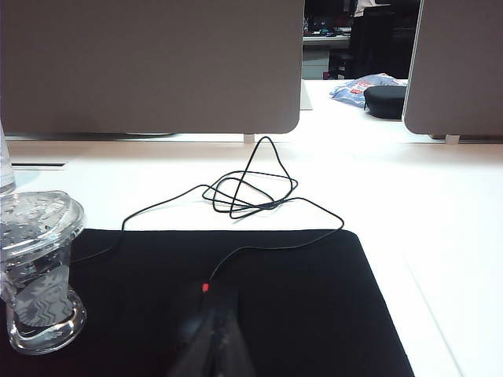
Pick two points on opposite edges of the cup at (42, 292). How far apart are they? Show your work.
True size ≈ 12.4 cm
Endpoints: (41, 193), (44, 353)
Size in pixels = √((44 − 41)² + (353 − 193)²) = 160 px
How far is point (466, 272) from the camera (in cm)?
36.2
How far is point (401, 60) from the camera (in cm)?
257.5
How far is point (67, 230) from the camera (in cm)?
24.9
